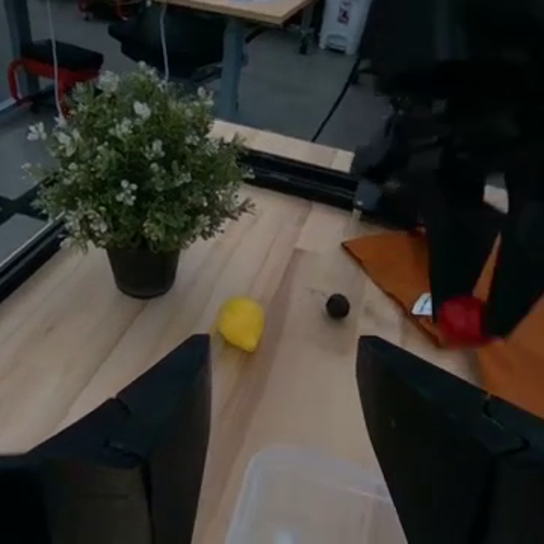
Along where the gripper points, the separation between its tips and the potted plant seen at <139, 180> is 30.4 cm.
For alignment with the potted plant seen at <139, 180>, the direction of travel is left.
